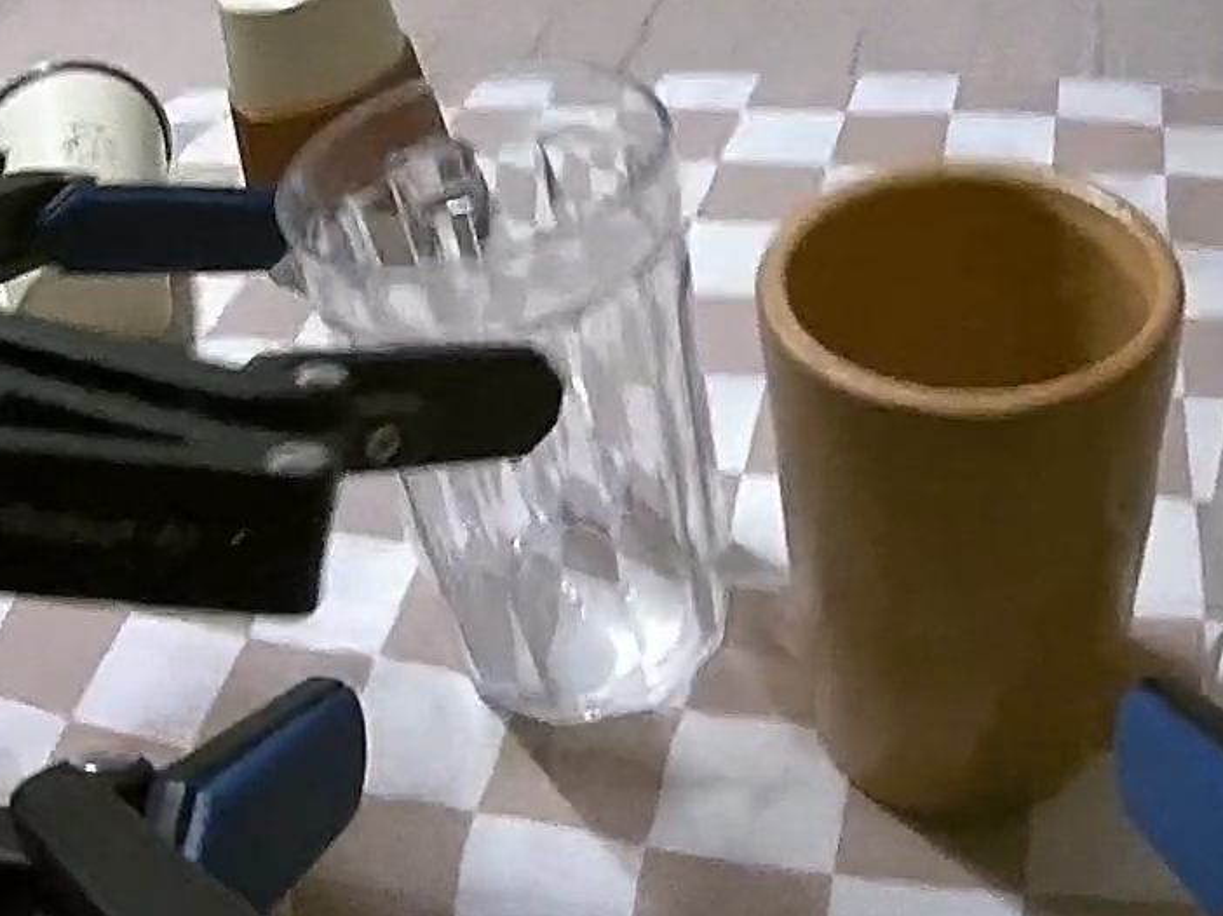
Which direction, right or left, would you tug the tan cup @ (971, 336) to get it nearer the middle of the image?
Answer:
Left
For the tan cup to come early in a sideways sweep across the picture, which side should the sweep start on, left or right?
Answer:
Right
